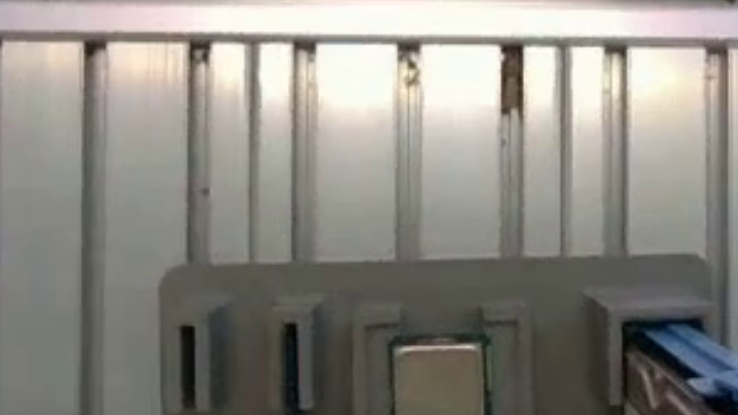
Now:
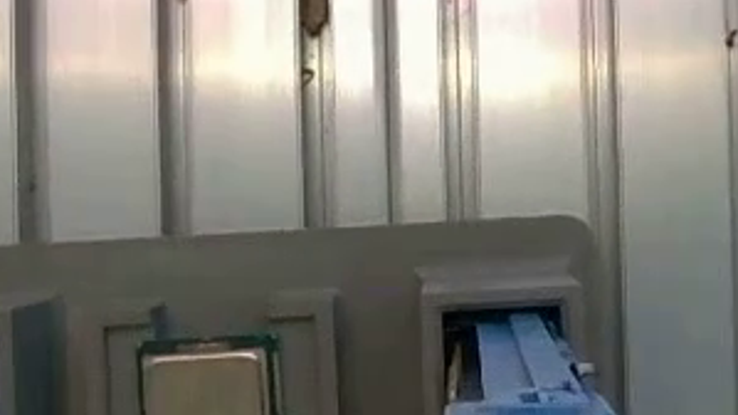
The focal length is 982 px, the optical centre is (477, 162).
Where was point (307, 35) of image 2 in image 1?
[503, 114]
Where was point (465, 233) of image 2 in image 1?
[623, 265]
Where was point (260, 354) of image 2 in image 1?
[477, 347]
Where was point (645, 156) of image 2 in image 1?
out of view
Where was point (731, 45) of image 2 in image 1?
out of view
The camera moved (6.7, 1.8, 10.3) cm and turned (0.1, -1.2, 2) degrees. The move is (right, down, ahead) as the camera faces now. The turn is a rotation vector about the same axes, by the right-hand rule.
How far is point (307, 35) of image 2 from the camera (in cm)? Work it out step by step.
Match in image 1: (503, 114)
Lens distortion: small
Corrected for the turn = (503, 114) rotated by (-0.1, 1.2, -2) degrees = (522, 114)
Parallax in x = 522 - 307 = 215 px
Pixels from centre = 522 - 477 = 45 px
Depth = (focal length * move right - pixels from centre * move ahead) / parallax = (982 * 6.7 - 45 * 10.3) / 215 = (6579.4 - 463.5) / 215 = 6115.9 / 215 = 28.4 cm
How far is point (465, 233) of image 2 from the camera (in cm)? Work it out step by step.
Match in image 1: (623, 265)
Lens distortion: small
Corrected for the turn = (623, 265) rotated by (-0.1, 1.2, -2) degrees = (648, 262)
Parallax in x = 648 - 465 = 183 px
Pixels from centre = 648 - 477 = 171 px
Depth = (focal length * move right - pixels from centre * move ahead) / parallax = (982 * 6.7 - 171 * 10.3) / 183 = (6579.4 - 1761.3) / 183 = 4818.1 / 183 = 26.3 cm
